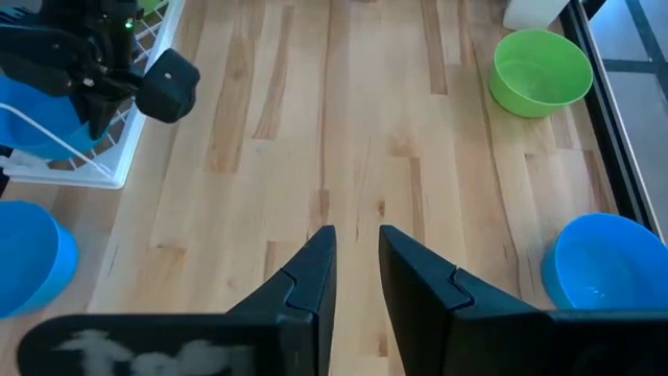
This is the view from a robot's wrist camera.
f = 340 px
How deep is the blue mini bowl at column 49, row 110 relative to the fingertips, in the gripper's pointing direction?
About 293 millimetres, forward only.

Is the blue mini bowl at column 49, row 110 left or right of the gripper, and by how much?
Should be 332 millimetres to the left.

